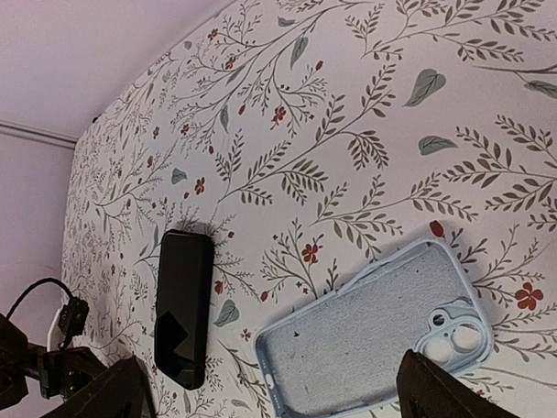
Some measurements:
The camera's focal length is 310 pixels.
If you had to nudge the phone out of the gripper's reach, which direction, left or right, in the camera frame would you nudge it? Return JSON. -> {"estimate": "left"}
The phone sits toward which compass direction, west or east, if this photo was taken with the camera level and looking north? Return JSON. -> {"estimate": "west"}
